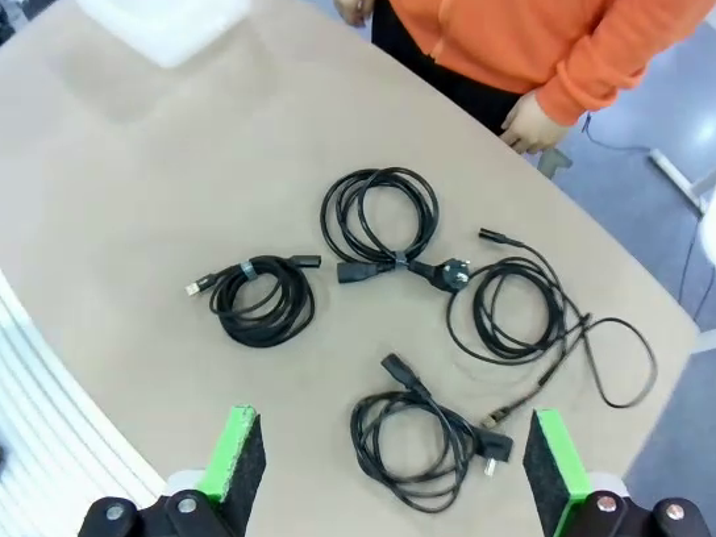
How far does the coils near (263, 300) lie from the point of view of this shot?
52.5 centimetres
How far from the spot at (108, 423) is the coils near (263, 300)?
33.2 centimetres
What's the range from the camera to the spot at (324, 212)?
56.4 centimetres
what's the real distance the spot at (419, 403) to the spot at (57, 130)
62.2 centimetres
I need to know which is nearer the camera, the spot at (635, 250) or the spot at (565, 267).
The spot at (565, 267)
